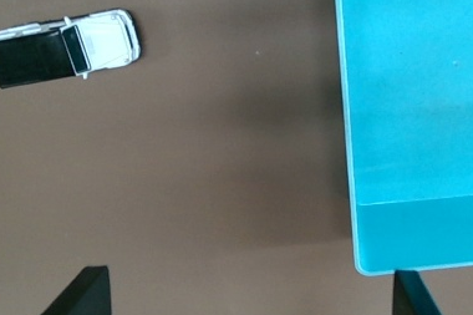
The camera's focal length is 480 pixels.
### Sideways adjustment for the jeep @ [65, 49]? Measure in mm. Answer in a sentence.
The side offset from the fingertips to the jeep @ [65, 49] works out to 179 mm to the left.

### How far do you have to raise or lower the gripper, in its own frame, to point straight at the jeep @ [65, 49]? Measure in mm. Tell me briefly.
Shift 80 mm up.

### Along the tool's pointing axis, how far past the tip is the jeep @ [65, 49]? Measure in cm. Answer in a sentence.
Along the gripper's pointing direction, the jeep @ [65, 49] lies ahead of the fingertips by 26.3 cm.

